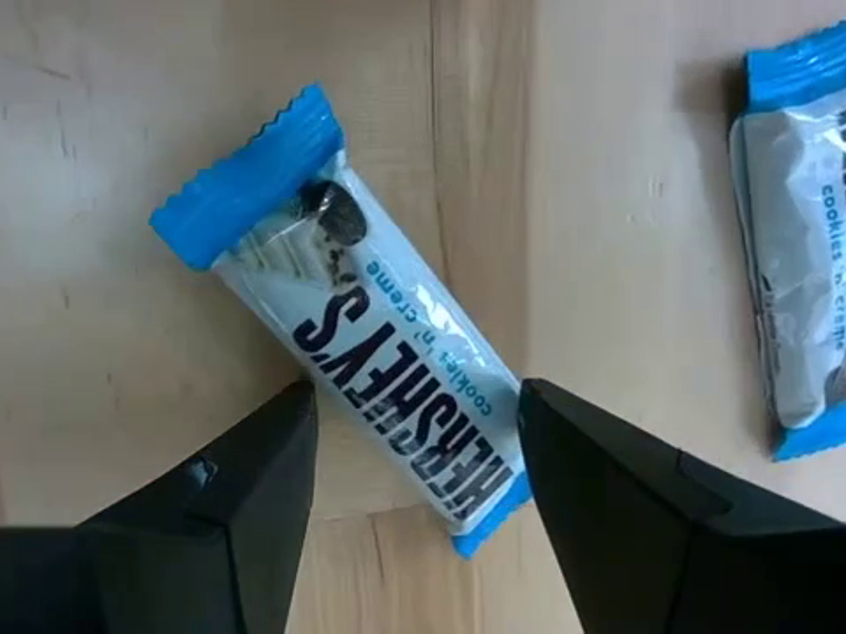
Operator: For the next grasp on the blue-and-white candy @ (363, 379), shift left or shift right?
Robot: left
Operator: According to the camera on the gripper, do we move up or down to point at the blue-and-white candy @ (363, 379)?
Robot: up
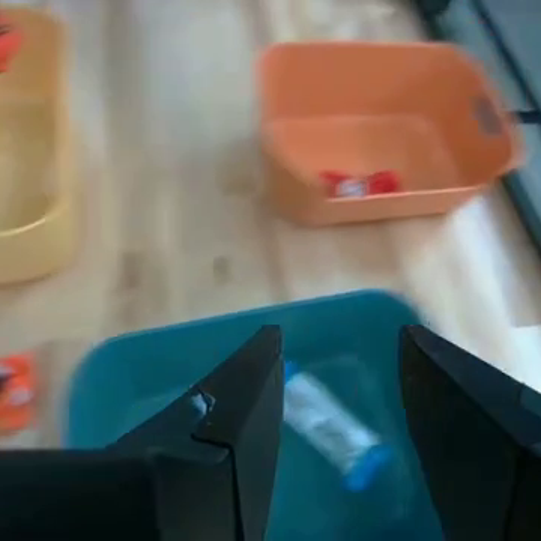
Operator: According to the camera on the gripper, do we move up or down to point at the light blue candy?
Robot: down
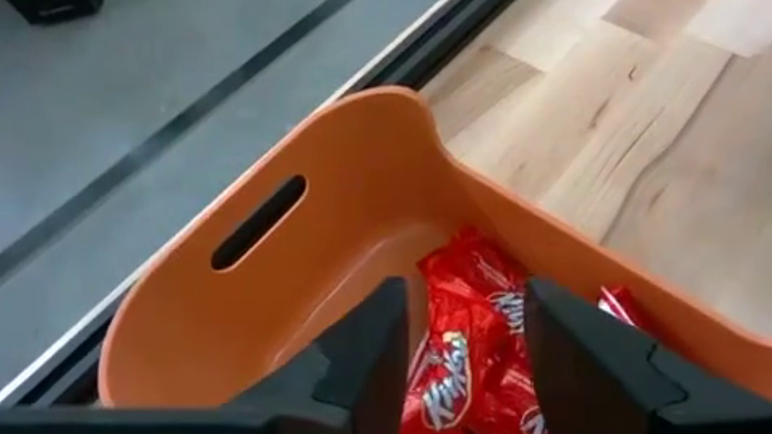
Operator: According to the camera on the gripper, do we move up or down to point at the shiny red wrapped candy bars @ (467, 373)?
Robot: down
